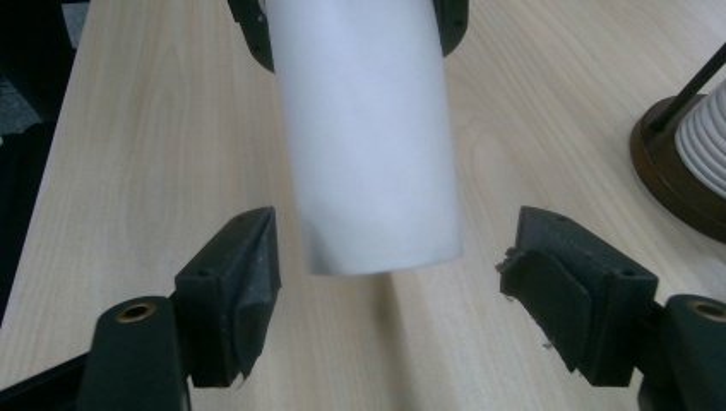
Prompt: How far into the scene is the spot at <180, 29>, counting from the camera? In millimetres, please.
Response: Measured from the camera, the spot at <180, 29> is 279 millimeters away.

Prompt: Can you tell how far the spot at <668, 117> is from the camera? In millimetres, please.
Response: The distance between the camera and the spot at <668, 117> comes out to 209 millimeters.

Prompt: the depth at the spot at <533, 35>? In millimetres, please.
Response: The z-distance from the camera to the spot at <533, 35> is 284 millimeters.

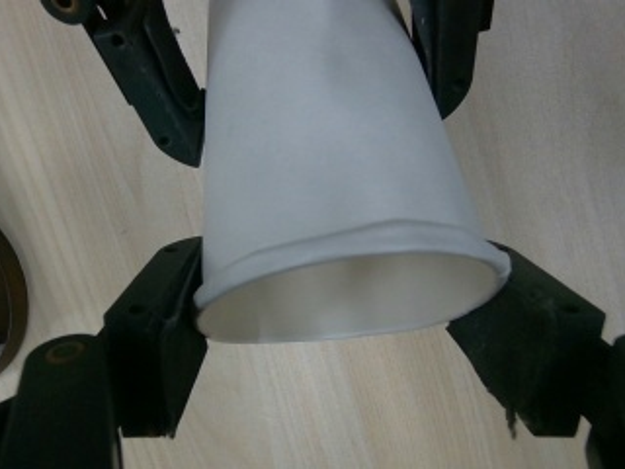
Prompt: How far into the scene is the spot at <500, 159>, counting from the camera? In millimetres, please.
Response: Measured from the camera, the spot at <500, 159> is 172 millimeters away.

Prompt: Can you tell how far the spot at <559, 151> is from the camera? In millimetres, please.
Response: The distance between the camera and the spot at <559, 151> comes out to 169 millimeters.

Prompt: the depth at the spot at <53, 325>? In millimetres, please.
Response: The z-distance from the camera to the spot at <53, 325> is 211 millimeters.

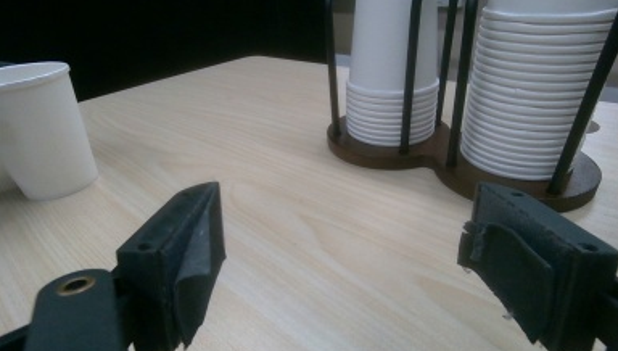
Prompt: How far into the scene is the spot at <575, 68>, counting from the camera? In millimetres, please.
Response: Measured from the camera, the spot at <575, 68> is 187 millimeters away.

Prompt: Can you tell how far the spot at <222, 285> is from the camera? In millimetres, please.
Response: The distance between the camera and the spot at <222, 285> comes out to 188 millimeters.

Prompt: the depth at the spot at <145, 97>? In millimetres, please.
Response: The z-distance from the camera to the spot at <145, 97> is 490 millimeters.

